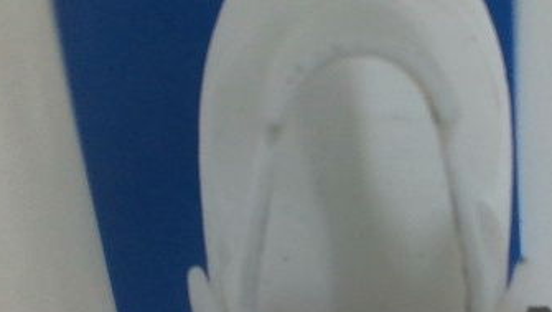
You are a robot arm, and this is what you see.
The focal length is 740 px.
Q1. Give me the depth of point (231, 283).
a. 17.6 centimeters
b. 11.5 centimeters
A1. b.

Q2. Depth to point (224, 33), please.
a. 48.7 centimeters
b. 32.5 centimeters
c. 21.7 centimeters
d. 14.5 centimeters
A2. d.

Q3. Give me the range from the camera to point (297, 253).
a. 11.2 centimeters
b. 5.9 centimeters
A3. a.

Q4. I want to know how far point (425, 170) is from the camera.
a. 11.1 centimeters
b. 31.2 centimeters
c. 18.6 centimeters
A4. a.

